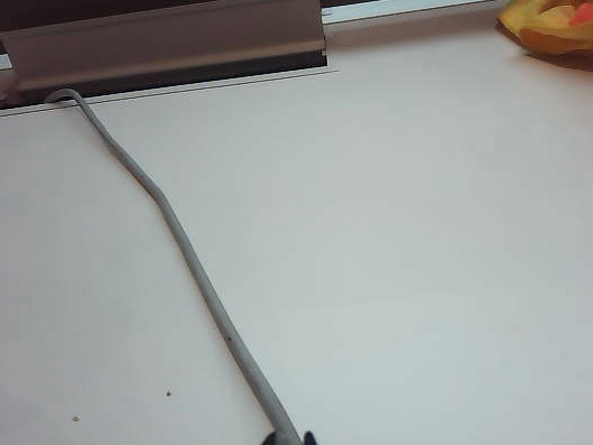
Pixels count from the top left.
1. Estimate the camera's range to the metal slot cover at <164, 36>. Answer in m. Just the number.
0.600
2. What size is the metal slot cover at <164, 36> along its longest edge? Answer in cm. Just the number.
37.2
